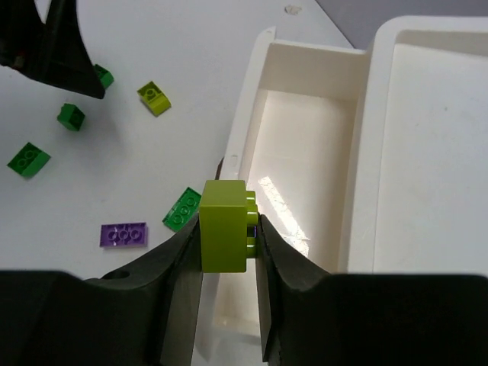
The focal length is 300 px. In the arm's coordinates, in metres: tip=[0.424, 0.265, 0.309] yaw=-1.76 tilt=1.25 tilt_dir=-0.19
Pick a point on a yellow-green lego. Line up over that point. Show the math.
Yellow-green lego: at (227, 206)
Where the gripper would land: (231, 220)
Gap right in the picture ≈ -0.001 m
Gap up in the picture ≈ -0.001 m
Picture right, in the arm's axes = (cos(yaw), sin(yaw)) = (cos(-1.76), sin(-1.76)) = (-0.188, -0.982)
Picture up, in the arm's axes = (-sin(yaw), cos(yaw)) = (0.982, -0.188)
Move = gap right * picture right + gap up * picture up = -0.001 * (-0.188, -0.982) + (-0.001) * (0.982, -0.188) = (-0.001, 0.001) m
New position = tip + move = (0.424, 0.265) + (-0.001, 0.001) = (0.423, 0.266) m
Length of the move = sqrt((-0.001)^2 + 0.001^2) = 0.001 m
Lined up before the move (within 0.02 m)? 0.001 < 0.02, so yes
